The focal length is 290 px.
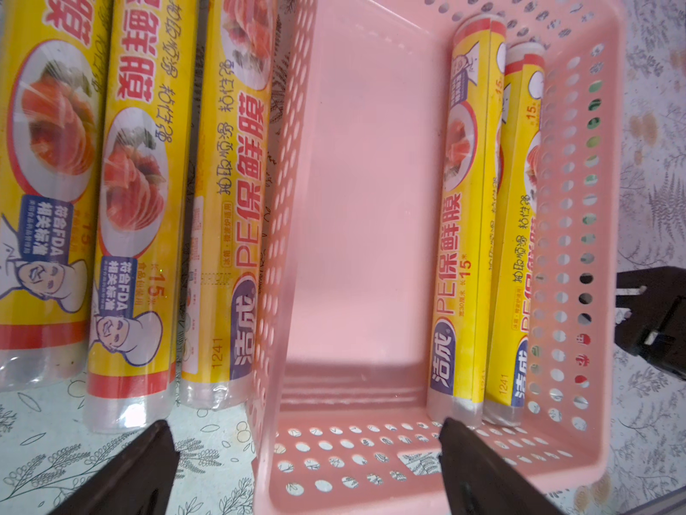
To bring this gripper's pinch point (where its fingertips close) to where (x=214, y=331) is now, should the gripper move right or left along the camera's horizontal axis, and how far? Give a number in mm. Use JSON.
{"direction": "left", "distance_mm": 57}

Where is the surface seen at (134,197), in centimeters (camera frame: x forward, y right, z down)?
(12.9, -10.0, -2.7)

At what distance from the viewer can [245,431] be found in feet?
0.592

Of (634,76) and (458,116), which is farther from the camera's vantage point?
(634,76)

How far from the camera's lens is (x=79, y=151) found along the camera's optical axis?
125 millimetres

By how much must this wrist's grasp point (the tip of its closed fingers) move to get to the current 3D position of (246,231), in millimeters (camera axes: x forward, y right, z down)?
(61, -43, -66)

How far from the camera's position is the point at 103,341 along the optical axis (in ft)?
0.398

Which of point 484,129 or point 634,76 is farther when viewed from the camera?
point 634,76

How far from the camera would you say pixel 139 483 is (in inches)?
2.63

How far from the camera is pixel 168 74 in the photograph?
0.458ft

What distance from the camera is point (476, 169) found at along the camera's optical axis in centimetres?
23.9

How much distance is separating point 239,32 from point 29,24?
0.299 feet

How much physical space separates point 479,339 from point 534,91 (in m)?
0.204

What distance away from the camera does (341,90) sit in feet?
0.739

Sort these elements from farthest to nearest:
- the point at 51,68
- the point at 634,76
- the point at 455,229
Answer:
the point at 634,76 > the point at 455,229 > the point at 51,68

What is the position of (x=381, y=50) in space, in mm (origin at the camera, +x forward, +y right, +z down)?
(245, 29, -157)

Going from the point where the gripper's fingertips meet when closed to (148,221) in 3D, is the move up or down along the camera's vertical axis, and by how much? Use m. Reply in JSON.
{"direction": "up", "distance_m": 0.070}

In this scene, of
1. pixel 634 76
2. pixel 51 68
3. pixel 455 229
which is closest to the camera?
pixel 51 68

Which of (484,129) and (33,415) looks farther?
(484,129)

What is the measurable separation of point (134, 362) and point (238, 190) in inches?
3.70

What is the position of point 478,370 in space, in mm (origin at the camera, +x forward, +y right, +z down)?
(226, 100, 80)

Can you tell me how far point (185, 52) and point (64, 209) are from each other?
0.319ft

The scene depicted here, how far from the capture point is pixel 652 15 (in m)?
0.458

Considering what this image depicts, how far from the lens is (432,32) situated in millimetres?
269

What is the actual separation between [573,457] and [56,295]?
32.6 centimetres

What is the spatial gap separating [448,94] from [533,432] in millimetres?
276

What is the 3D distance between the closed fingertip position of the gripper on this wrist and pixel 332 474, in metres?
0.071
